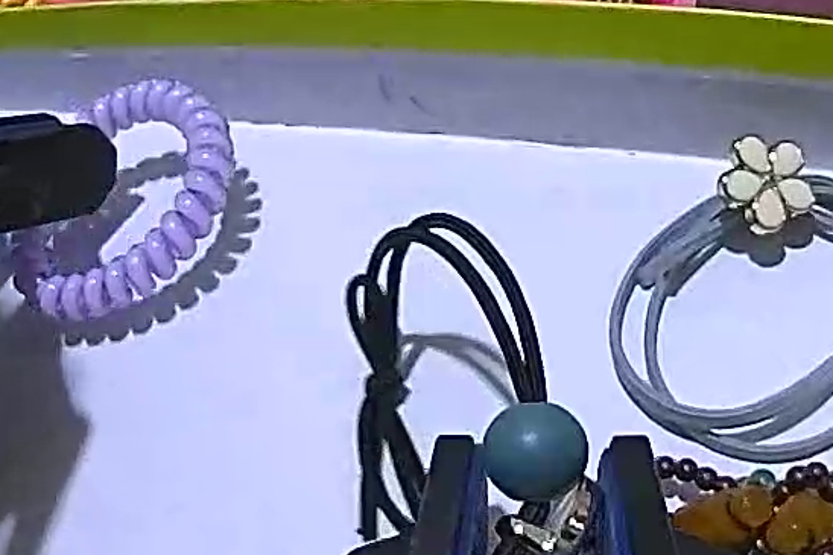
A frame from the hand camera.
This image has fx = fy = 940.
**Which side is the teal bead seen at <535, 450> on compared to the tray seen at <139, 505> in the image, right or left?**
right

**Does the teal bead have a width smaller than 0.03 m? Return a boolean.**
true

